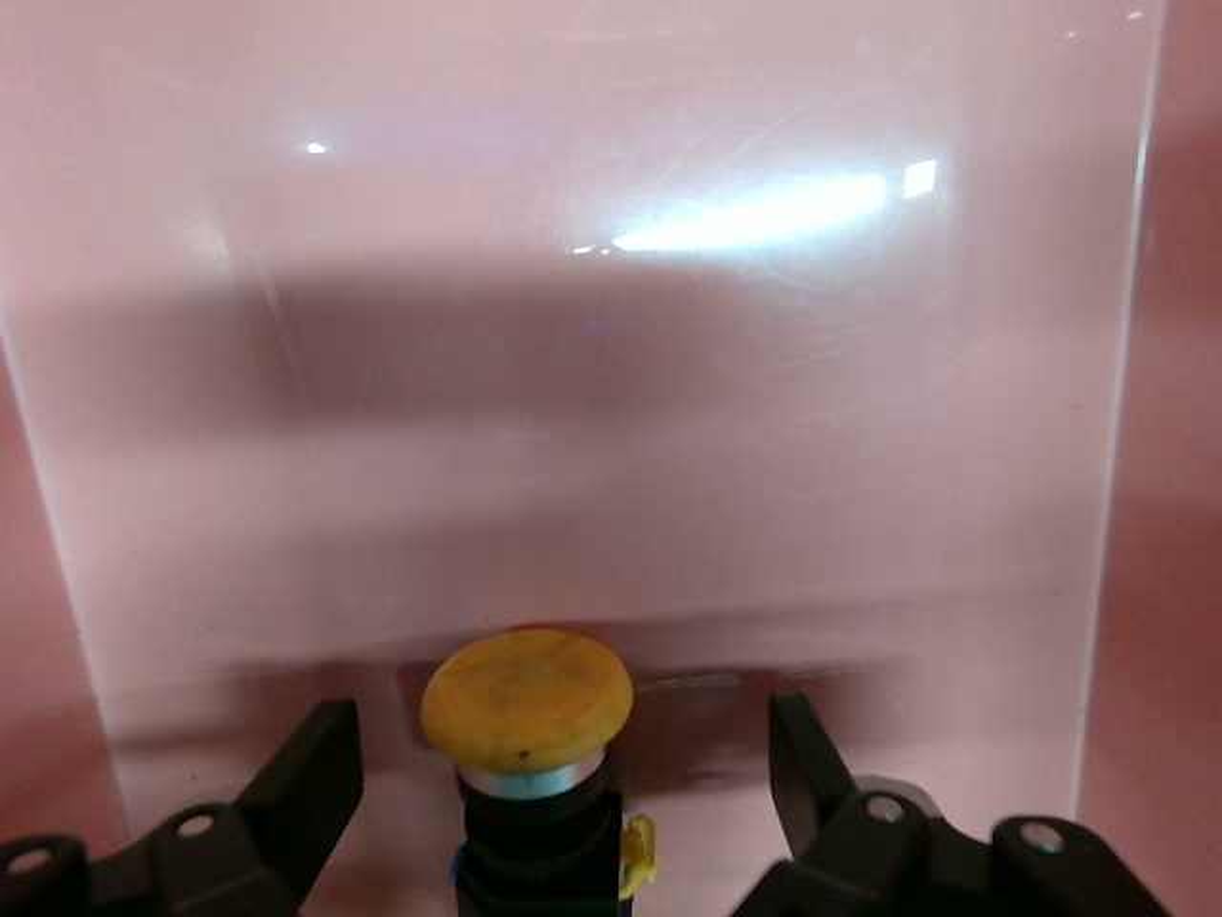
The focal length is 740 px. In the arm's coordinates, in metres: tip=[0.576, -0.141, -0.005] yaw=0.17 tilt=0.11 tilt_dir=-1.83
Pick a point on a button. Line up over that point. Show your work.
Button: at (526, 698)
Spot straight below the gripper: (567, 730)
Gap right in the image ~ -0.005 m
Gap up in the image ~ 0.018 m
Image right, in the arm's axes = (cos(yaw), sin(yaw)) = (cos(0.17), sin(0.17)) = (0.986, 0.169)
Image up, in the arm's axes = (-sin(yaw), cos(yaw)) = (-0.169, 0.986)
Move = gap right * image right + gap up * image up = -0.005 * (0.986, 0.169) + 0.018 * (-0.169, 0.986) = (-0.008, 0.017) m
Goal = tip + move = (0.576, -0.141) + (-0.008, 0.017) = (0.568, -0.124) m
Length of the move = sqrt((-0.008)**2 + 0.017**2) = 0.019 m
Lined up before moving (within 0.02 m)? 0.019 < 0.02, so yes
